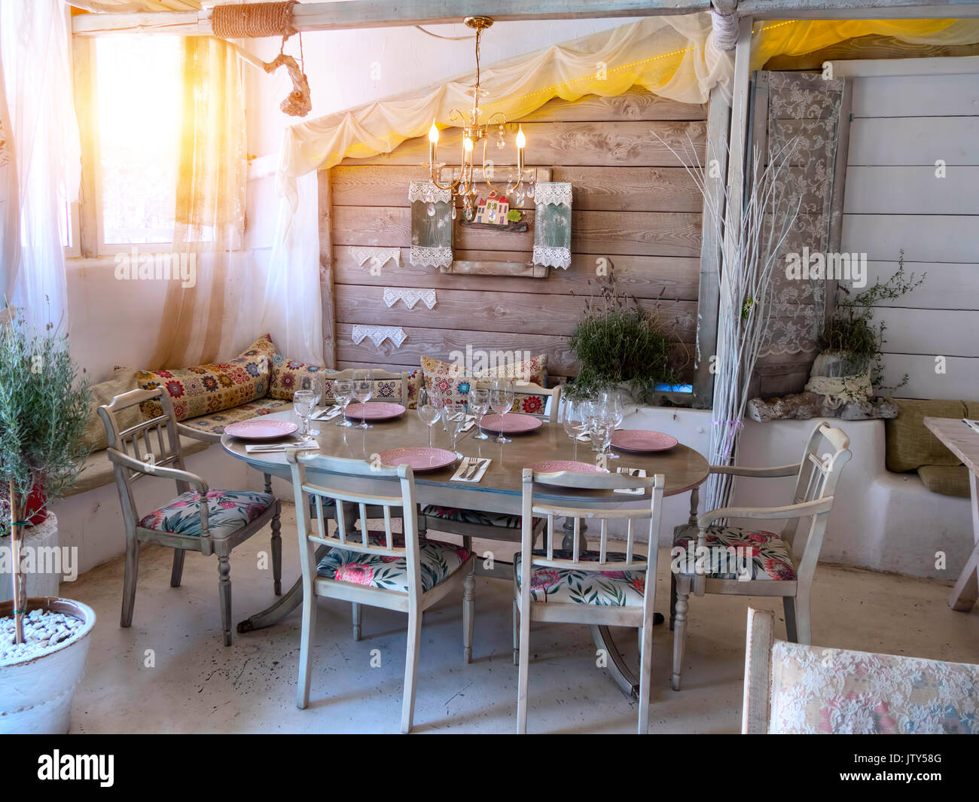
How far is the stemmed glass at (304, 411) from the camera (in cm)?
310.5
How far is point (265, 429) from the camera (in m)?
3.180
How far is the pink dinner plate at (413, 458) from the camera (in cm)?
287.5
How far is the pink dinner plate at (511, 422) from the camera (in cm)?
331.2
